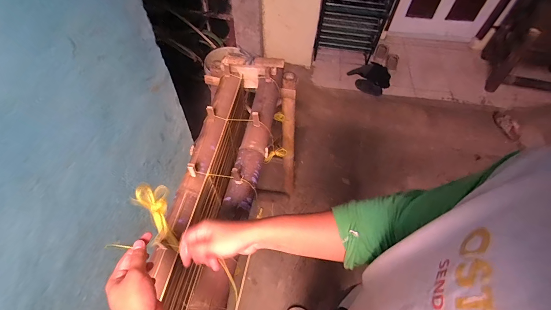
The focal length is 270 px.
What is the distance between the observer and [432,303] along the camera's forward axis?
246 millimetres

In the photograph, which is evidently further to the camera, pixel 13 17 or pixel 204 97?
pixel 204 97

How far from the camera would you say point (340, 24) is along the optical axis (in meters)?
2.144

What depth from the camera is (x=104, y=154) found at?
0.776 meters

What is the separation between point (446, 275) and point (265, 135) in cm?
60.1

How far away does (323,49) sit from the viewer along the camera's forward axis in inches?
89.33

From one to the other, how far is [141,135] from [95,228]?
1.032 ft

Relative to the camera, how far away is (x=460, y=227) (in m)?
0.261

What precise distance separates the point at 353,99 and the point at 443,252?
1.948 metres

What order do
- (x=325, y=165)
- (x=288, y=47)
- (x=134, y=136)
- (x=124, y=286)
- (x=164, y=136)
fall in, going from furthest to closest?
1. (x=288, y=47)
2. (x=325, y=165)
3. (x=164, y=136)
4. (x=134, y=136)
5. (x=124, y=286)

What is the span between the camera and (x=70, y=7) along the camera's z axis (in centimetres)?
56.6

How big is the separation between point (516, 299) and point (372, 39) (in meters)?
2.376

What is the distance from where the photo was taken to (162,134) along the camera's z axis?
41.46 inches

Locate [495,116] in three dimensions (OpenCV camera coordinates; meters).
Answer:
(1.563, -0.275, 1.937)

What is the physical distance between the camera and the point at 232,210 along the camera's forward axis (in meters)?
0.656

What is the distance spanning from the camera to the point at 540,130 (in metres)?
1.816

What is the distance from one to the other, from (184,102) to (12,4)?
1873 mm

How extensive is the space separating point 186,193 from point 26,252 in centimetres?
35.1

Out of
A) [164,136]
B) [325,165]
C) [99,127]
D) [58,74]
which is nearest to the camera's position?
[58,74]

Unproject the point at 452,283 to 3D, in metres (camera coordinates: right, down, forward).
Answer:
(0.153, 0.111, 0.236)

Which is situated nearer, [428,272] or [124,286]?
[428,272]

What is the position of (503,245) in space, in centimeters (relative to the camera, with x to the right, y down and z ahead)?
(18.0, 7.2, 21.5)

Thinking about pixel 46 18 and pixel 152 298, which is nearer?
pixel 152 298
